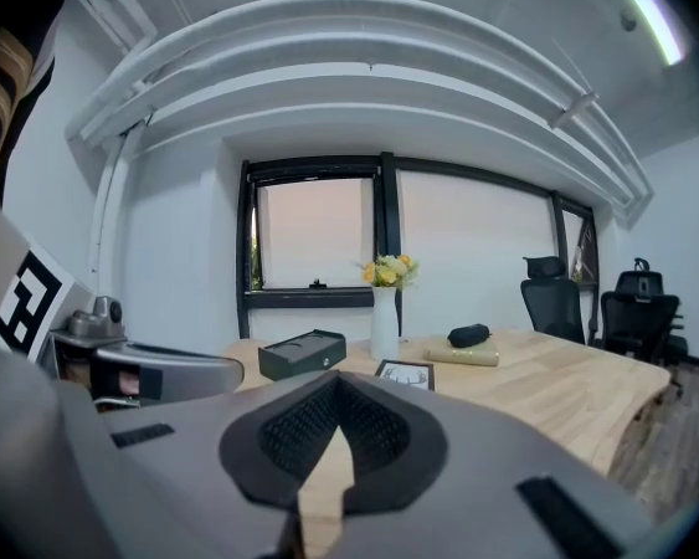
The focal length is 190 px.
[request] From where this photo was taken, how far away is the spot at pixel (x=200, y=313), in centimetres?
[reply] 75 centimetres.
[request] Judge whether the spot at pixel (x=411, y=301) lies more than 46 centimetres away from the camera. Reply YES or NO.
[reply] YES.
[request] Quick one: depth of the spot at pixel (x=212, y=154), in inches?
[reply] 30 inches.
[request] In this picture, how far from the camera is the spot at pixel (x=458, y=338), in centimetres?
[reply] 51 centimetres.
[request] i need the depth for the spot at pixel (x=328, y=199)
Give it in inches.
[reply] 47 inches.
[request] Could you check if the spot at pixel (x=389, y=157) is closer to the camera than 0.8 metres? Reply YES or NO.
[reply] NO.
